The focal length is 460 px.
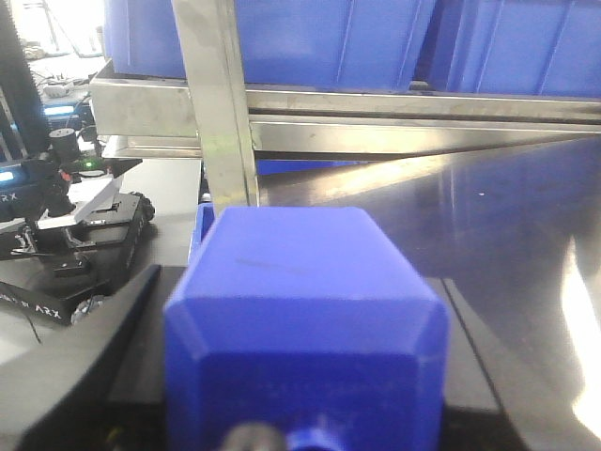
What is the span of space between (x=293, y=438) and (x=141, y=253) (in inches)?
65.61

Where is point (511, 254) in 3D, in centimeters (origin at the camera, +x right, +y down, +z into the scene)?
(20.8, 4.7, 43.7)

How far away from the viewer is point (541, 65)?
0.66 meters

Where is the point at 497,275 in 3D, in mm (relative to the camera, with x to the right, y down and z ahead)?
(185, 63, 413)

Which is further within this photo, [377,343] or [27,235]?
[27,235]

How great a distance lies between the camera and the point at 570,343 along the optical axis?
0.35m

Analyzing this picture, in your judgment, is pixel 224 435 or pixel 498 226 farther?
pixel 498 226

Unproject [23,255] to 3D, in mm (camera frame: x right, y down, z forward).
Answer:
(-842, 162, 1493)

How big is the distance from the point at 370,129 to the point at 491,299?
0.918 feet

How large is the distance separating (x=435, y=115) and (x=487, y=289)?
320 millimetres

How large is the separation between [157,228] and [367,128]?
1333mm

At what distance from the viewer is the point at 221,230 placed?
0.09 m

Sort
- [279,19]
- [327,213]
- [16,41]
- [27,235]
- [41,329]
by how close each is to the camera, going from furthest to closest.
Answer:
[27,235], [41,329], [16,41], [279,19], [327,213]

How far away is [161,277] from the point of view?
0.347 ft

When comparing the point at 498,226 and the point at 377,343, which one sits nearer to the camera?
the point at 377,343

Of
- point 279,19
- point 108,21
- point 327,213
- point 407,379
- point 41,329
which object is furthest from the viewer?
point 41,329

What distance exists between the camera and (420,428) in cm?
6.7

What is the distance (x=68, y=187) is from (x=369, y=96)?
0.91 metres

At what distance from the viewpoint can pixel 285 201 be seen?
53.5cm

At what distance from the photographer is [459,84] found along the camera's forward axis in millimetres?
668

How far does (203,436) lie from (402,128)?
22.64 inches

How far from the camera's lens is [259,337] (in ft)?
0.22

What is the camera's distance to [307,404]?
6.9 centimetres
